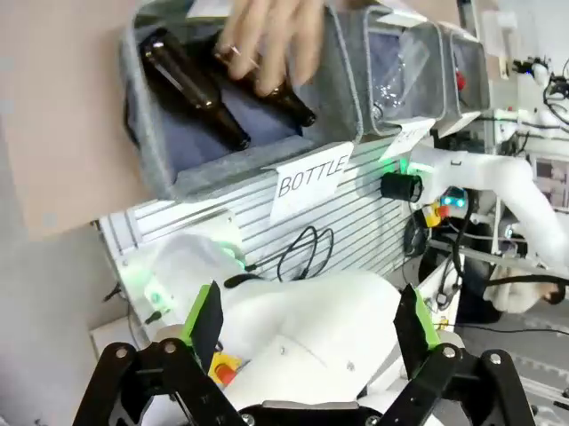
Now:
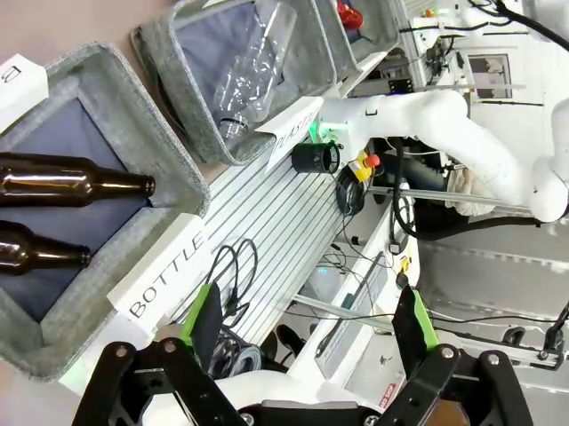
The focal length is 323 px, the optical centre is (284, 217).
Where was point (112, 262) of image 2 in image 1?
[261, 158]
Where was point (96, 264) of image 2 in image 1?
[248, 154]
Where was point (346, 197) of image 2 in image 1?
[412, 238]
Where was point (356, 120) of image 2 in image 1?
[442, 166]
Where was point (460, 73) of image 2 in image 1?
hidden
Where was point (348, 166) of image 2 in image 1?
[421, 210]
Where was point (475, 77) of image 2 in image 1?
[538, 180]
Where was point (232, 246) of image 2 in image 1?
[317, 230]
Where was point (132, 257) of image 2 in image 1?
[281, 161]
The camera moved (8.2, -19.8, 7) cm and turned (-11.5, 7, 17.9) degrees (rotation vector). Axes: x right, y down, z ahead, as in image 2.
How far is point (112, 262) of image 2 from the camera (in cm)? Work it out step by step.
In image 1: (261, 158)
Lens distortion: too large to triangulate
Estimated depth ≈ 34.1 cm
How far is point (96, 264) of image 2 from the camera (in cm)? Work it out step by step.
In image 1: (248, 154)
Lens distortion: too large to triangulate
Estimated depth ≈ 33.4 cm
